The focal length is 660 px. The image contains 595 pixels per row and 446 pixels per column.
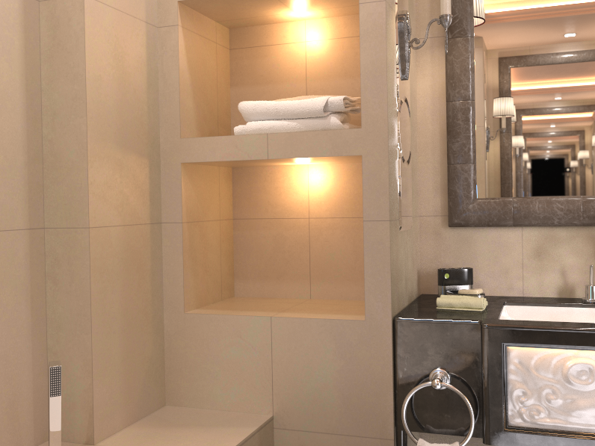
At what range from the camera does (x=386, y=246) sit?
193cm

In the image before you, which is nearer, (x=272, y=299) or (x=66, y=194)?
(x=66, y=194)

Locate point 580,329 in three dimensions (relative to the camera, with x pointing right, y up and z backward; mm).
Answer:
(735, -278, -1712)

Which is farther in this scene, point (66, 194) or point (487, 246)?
point (487, 246)

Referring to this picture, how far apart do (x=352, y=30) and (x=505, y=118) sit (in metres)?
0.62

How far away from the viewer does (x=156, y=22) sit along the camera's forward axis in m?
2.16

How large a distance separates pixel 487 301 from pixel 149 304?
3.61ft

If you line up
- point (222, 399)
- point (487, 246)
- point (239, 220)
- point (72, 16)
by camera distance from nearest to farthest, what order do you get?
point (72, 16)
point (222, 399)
point (487, 246)
point (239, 220)

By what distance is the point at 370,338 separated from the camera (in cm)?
196

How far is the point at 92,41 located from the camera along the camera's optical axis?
1.85 meters

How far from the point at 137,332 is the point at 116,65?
809mm

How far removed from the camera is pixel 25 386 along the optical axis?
71.8 inches

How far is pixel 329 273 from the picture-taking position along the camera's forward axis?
2.39 metres

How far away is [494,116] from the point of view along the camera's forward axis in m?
2.27

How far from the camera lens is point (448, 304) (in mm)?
2040

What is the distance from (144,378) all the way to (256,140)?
0.82 metres

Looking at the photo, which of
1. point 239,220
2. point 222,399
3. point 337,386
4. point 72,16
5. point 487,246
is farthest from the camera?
point 239,220

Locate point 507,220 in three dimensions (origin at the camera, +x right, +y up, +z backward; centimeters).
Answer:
(72, 1, -225)

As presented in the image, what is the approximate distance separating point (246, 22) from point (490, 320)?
136 cm

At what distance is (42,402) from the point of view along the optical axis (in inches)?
74.0

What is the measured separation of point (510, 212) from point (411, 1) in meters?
0.81

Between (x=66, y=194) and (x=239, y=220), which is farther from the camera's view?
(x=239, y=220)

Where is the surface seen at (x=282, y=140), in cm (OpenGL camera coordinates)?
(-5, 25, -203)
